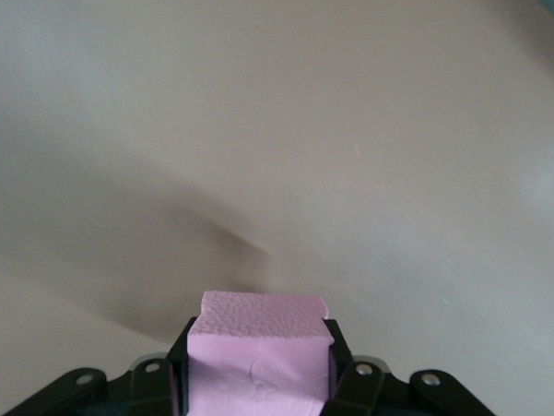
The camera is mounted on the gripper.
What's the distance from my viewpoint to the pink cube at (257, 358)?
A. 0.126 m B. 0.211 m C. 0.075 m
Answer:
A
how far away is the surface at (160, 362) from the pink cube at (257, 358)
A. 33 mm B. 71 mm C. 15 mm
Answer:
A
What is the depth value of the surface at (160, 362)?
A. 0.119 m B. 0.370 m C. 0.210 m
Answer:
A
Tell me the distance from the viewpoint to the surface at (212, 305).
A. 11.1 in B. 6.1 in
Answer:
B
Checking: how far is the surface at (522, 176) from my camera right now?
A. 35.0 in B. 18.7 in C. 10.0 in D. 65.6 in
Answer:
C
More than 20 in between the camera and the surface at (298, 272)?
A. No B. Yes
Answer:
A
